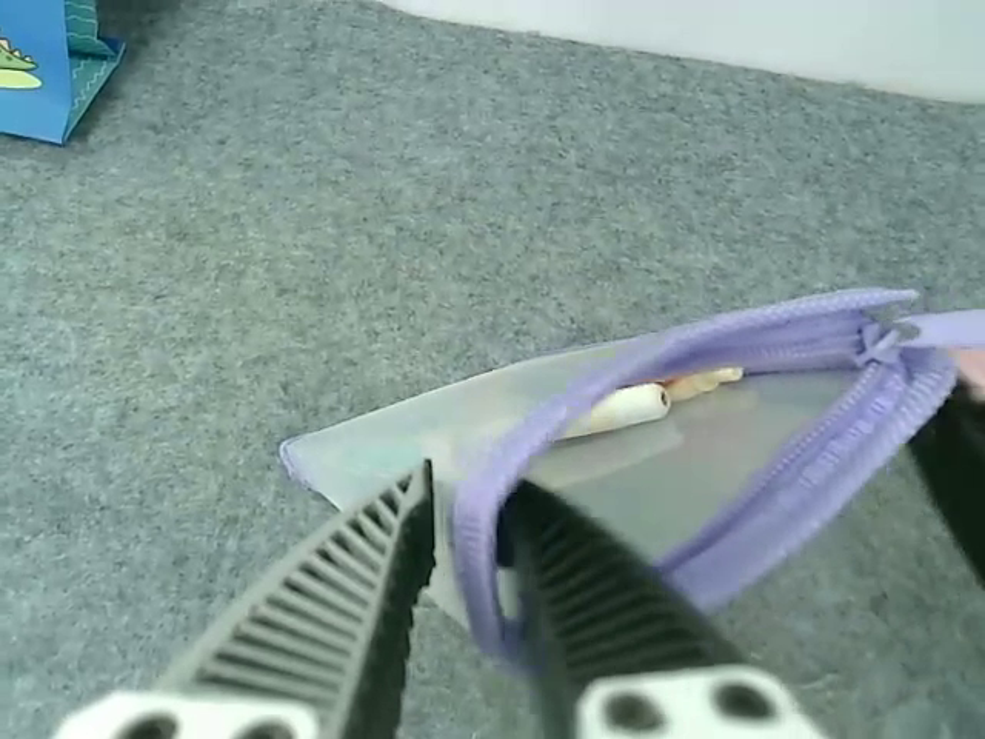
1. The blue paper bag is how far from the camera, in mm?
338 millimetres
